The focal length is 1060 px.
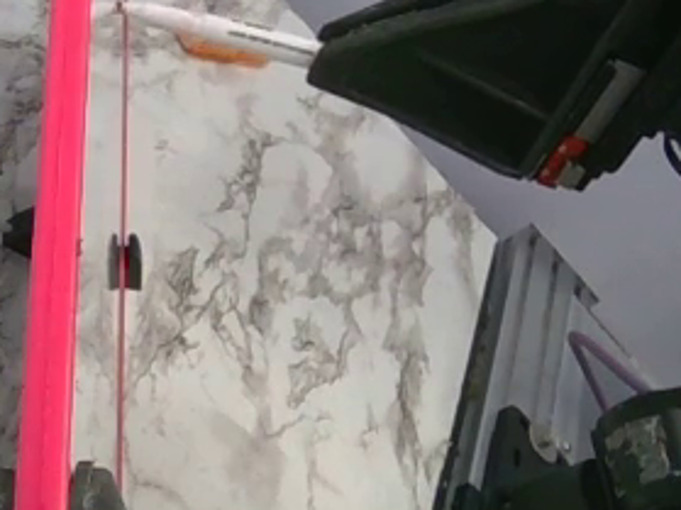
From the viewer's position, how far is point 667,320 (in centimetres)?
95.0

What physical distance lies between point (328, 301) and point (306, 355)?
2.13 inches

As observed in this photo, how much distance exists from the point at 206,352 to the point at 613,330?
51.4 cm

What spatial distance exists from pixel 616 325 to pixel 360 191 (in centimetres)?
32.1

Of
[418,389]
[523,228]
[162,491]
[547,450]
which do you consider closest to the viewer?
[162,491]

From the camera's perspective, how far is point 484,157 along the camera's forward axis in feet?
1.27

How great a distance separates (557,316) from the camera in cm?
87.6

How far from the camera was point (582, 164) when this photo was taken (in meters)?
0.38

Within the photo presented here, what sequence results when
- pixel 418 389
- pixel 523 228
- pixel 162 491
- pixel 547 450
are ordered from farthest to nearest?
pixel 523 228 → pixel 547 450 → pixel 418 389 → pixel 162 491

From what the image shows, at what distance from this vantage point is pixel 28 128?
525 mm

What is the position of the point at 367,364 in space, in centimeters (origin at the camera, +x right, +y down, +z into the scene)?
(1.4, 6.7, 65.3)

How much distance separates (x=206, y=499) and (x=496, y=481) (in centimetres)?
24.2

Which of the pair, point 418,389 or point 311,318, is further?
point 418,389

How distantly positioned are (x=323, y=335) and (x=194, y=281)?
0.10 meters

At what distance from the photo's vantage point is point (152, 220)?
565 mm

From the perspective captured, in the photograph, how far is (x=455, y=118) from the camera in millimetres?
387

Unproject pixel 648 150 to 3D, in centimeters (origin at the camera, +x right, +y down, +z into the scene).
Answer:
(22.2, -7.5, 87.1)

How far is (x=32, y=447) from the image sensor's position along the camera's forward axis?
0.11 m

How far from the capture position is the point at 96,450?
0.46m

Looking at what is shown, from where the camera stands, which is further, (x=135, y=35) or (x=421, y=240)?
(x=421, y=240)

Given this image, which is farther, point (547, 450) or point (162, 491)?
point (547, 450)

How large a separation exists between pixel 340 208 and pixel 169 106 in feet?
0.48

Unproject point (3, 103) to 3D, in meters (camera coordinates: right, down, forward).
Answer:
(-0.169, -0.077, 0.519)
